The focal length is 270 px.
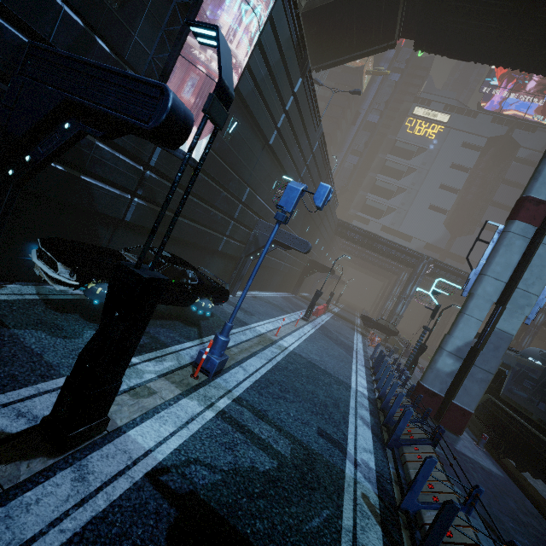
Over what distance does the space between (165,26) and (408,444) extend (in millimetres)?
12497

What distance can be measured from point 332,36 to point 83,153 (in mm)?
19586

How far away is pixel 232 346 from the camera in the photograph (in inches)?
368

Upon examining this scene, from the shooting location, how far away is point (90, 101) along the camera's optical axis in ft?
14.5

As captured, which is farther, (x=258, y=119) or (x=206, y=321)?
(x=258, y=119)

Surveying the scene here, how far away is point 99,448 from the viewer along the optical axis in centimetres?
378

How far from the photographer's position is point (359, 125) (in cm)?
7350

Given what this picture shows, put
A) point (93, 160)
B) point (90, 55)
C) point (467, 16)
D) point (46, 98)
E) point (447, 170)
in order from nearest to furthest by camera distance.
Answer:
point (46, 98)
point (90, 55)
point (93, 160)
point (467, 16)
point (447, 170)

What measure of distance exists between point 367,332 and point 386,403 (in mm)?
23813

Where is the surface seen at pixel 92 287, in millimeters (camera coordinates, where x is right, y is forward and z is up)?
(-3824, 5785, -298)

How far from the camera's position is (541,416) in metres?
9.78

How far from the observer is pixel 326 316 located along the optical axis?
28266 millimetres

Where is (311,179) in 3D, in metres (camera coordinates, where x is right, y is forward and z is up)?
(3.13, 21.98, 7.52)

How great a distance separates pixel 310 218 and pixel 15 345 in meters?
25.0

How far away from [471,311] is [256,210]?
11.5 metres

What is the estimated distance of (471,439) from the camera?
39.0 feet

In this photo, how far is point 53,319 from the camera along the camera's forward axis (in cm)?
603

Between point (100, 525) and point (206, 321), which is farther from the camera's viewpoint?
point (206, 321)

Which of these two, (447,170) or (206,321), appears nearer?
(206,321)

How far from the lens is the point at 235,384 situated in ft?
23.1

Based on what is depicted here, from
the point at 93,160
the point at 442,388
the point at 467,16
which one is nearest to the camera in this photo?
the point at 93,160

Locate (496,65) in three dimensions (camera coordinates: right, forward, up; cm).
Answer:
(1398, 1711, 1302)

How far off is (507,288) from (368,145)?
78.5 metres
